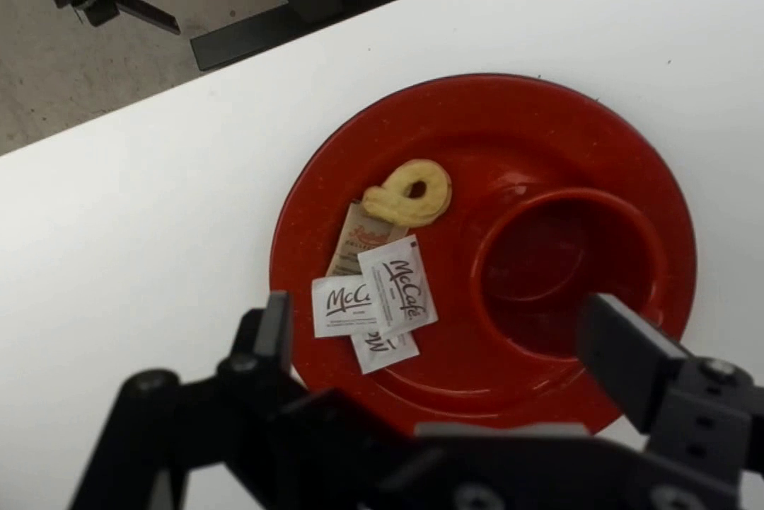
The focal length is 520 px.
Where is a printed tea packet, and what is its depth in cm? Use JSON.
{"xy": [392, 266], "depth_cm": 34.3}
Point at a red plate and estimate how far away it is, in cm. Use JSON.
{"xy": [564, 225], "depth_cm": 31.6}
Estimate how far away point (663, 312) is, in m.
0.306
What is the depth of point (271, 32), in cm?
115.6
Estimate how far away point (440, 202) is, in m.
0.324
